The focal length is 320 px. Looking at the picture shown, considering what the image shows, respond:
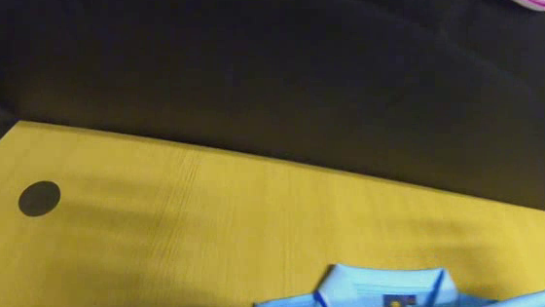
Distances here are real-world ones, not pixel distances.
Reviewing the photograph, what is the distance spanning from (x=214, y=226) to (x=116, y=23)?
0.24 m

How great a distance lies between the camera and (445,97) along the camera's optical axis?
10.33 inches

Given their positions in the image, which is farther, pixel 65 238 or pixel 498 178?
pixel 498 178

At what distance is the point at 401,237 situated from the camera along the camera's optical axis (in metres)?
0.34

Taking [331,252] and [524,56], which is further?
[331,252]

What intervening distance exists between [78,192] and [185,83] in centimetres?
18.3

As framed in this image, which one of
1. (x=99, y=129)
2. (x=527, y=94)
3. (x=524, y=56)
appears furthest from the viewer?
(x=99, y=129)

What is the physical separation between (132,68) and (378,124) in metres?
0.24

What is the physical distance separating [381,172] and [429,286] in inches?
6.78

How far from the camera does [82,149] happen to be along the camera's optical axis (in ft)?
1.16

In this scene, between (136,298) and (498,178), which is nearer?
(136,298)

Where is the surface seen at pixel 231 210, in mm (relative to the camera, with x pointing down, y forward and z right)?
(67, 331, -45)

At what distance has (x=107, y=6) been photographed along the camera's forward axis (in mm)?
199

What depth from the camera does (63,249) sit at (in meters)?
0.25

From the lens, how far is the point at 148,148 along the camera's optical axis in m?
0.38

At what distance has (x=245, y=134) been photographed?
342 mm

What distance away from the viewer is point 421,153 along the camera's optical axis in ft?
1.11

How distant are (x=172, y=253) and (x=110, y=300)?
8.1 centimetres

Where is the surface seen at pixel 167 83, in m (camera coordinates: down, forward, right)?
(-0.076, 0.277, -0.099)

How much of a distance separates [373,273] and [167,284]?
201 mm

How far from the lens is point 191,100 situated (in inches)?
11.72

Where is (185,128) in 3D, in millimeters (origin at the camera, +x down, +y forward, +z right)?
(-33, 340, -97)

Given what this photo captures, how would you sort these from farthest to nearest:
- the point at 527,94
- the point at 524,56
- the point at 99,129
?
the point at 99,129, the point at 527,94, the point at 524,56
